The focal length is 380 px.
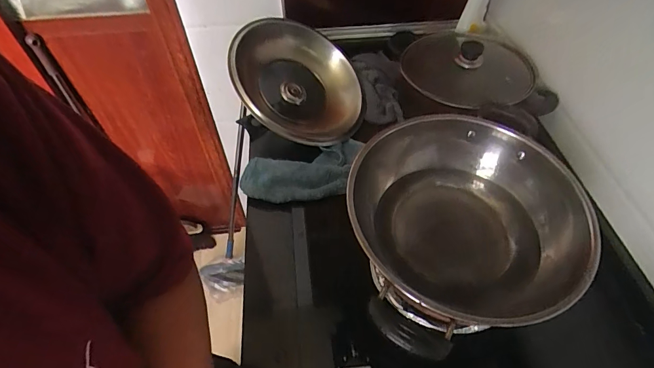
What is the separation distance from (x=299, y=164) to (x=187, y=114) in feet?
1.889

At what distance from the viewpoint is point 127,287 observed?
26.6 cm

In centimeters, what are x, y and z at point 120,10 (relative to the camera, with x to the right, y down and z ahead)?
(-49.4, -41.7, 91.5)

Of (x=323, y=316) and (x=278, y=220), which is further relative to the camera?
(x=323, y=316)

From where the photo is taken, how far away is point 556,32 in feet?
2.784

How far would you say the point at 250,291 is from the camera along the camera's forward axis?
0.844 metres

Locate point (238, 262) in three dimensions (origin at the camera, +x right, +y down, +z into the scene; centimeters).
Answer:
(-31.2, 27.7, 135.2)

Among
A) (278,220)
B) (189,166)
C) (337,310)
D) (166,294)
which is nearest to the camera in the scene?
(166,294)

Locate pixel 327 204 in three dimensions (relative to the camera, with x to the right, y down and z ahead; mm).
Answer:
(1, 38, 696)

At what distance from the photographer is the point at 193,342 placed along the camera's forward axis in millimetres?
288

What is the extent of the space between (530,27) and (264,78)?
614 millimetres

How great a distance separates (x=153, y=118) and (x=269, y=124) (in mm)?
570

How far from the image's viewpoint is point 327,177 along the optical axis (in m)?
0.693

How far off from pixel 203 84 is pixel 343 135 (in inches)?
20.09

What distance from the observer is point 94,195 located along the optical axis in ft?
0.759

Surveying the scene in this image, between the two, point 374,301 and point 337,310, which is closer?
point 374,301

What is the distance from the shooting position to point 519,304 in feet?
1.567

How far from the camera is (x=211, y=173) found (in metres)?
1.350

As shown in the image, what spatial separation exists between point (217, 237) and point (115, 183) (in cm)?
138.1

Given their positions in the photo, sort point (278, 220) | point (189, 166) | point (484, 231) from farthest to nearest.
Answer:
point (189, 166), point (278, 220), point (484, 231)

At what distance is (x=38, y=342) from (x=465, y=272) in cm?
48.2

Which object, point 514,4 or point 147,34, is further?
point 147,34

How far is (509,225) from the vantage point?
543 mm
